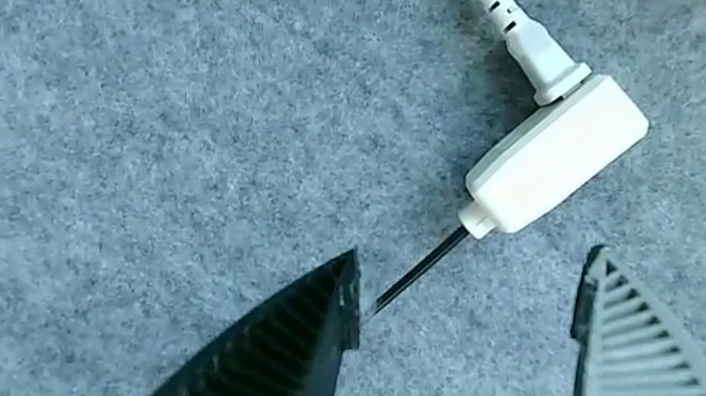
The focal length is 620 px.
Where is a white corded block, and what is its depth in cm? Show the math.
Location: (573, 137)
Endpoints: (463, 225), (625, 96)
Size in pixels = sqrt((625 - 463)^2 + (225 - 96)^2) = 207 px
Physical size: about 5.7 cm
Distance from the camera = focal length * physical size / size in pixels = 620 * 5.7 / 207 = 17.1 cm
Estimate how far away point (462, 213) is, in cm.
18.4
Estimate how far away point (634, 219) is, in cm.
19.7
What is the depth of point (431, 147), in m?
0.197
